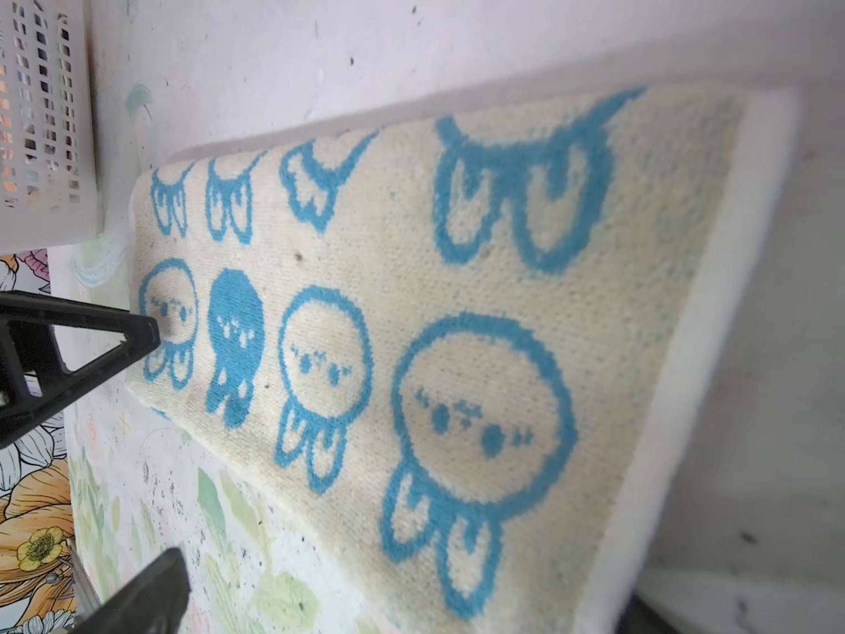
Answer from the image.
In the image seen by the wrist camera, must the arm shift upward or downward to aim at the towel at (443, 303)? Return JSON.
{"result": "up"}
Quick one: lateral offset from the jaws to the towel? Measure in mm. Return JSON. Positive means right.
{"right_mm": 20}
